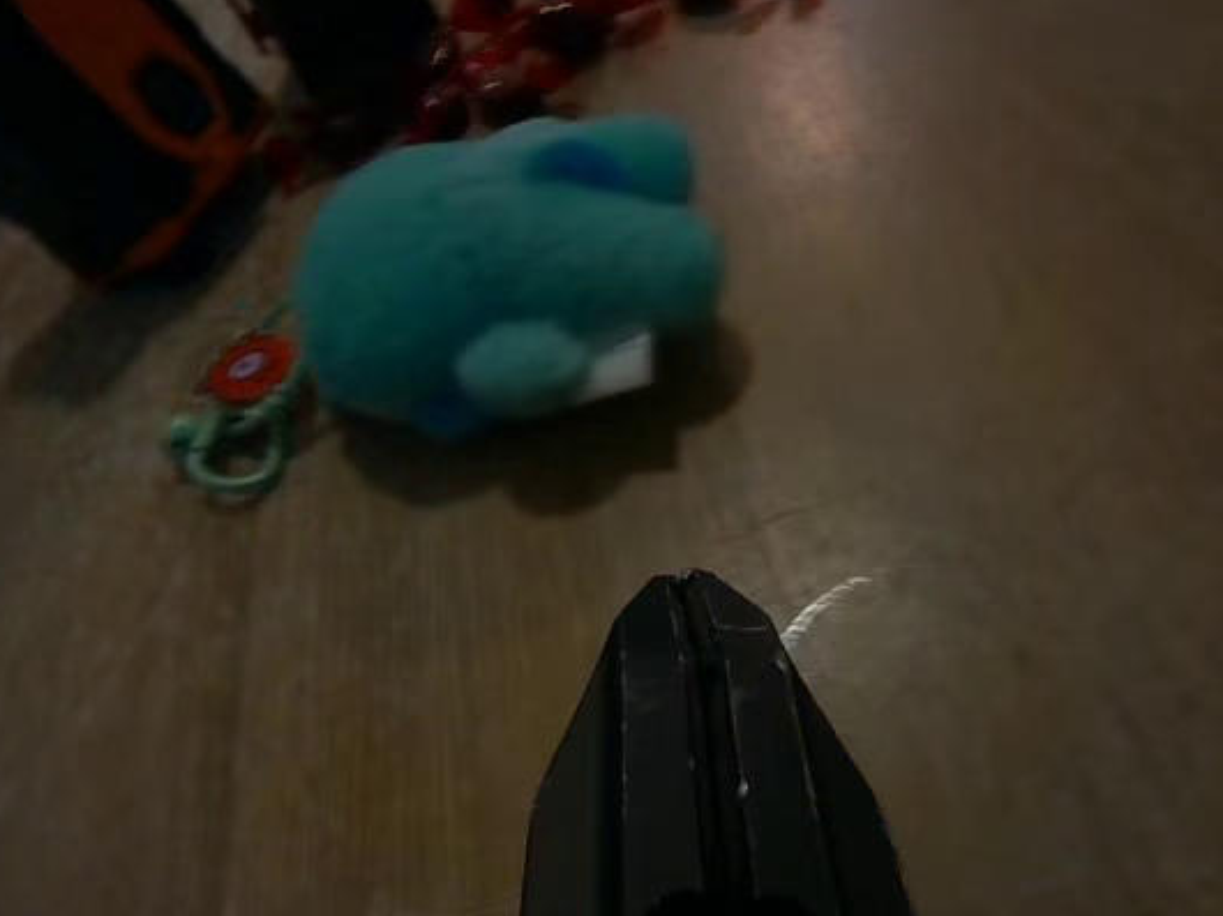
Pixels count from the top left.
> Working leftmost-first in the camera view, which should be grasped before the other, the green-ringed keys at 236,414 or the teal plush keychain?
the green-ringed keys
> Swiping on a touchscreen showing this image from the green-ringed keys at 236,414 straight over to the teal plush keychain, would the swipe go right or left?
right
